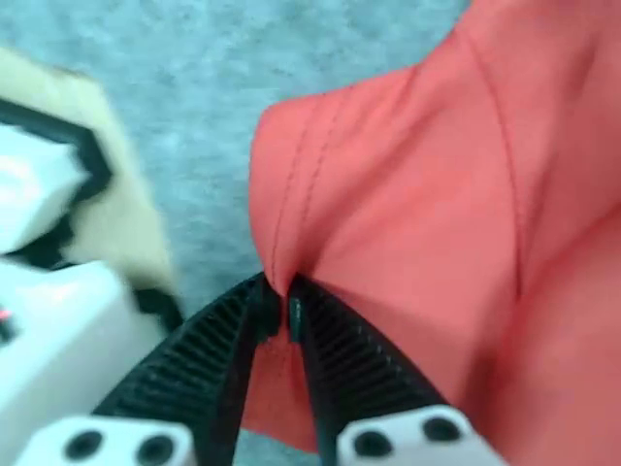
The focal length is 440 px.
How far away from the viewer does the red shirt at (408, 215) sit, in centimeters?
Approx. 10.4 cm.
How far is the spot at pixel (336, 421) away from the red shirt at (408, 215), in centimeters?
Approx. 4.8 cm.
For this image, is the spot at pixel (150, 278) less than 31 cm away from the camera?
Yes.
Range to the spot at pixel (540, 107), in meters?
Approx. 0.089 m.
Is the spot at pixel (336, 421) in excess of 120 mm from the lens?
No.
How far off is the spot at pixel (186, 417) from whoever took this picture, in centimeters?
Approx. 8.2 cm.
